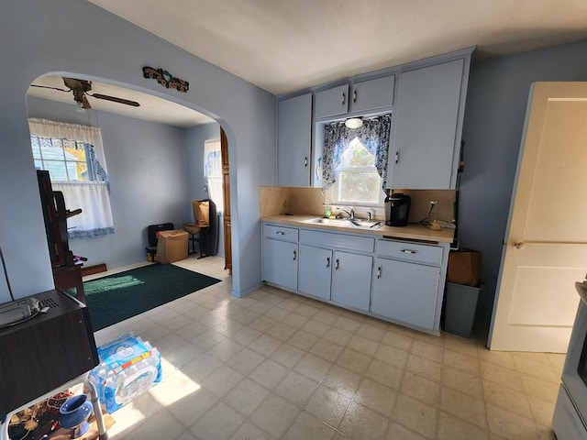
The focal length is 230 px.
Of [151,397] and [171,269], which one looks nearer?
[151,397]

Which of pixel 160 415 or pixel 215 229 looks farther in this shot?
pixel 215 229

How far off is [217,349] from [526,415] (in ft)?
6.77

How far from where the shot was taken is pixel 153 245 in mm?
4191

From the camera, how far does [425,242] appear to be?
1.98 metres

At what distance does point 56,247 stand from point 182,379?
1235 millimetres

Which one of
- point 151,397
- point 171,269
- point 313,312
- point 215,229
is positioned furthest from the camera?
point 215,229

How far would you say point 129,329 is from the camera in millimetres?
2180

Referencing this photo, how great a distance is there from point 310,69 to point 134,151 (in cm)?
327

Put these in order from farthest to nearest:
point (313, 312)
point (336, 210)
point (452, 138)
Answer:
point (336, 210), point (313, 312), point (452, 138)

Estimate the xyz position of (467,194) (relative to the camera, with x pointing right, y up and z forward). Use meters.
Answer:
(1.67, 0.24, 2.24)

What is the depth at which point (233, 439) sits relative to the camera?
1.24 m

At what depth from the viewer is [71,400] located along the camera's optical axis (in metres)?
1.26

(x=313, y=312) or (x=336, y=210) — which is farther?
(x=336, y=210)

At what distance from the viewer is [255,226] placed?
2889mm

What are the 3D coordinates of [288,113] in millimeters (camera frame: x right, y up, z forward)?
(-61, 1291, 2816)

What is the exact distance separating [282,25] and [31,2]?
1.34 meters

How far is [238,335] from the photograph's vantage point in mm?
2102

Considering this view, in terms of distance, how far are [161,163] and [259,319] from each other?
349cm

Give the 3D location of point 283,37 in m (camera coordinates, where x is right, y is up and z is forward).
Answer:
(-0.07, 1.36, 1.74)

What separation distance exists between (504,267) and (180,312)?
9.69 feet

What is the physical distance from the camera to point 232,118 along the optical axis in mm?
2410

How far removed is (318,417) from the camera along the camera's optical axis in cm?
137
